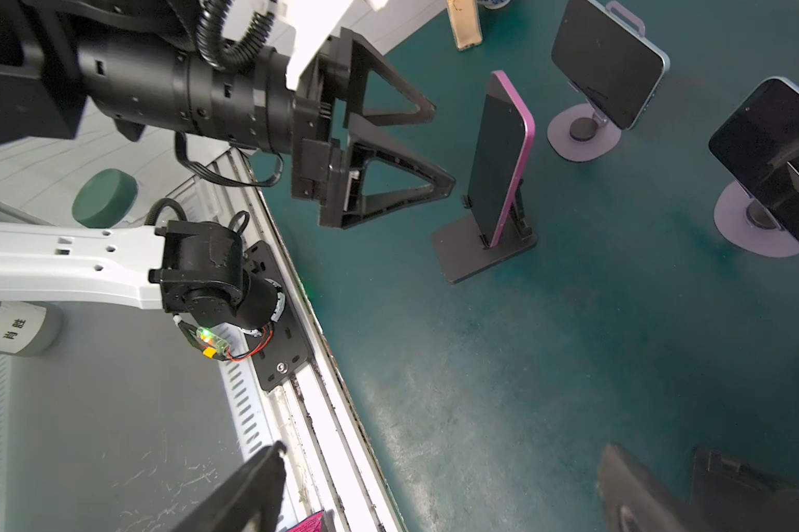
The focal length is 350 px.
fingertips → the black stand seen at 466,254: 329 mm
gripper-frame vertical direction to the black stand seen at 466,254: down
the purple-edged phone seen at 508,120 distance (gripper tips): 242 mm
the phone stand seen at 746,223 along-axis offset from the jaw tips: 269 mm
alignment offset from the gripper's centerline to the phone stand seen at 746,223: right by 311 mm, then down by 37 mm
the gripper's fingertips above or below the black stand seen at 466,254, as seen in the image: below
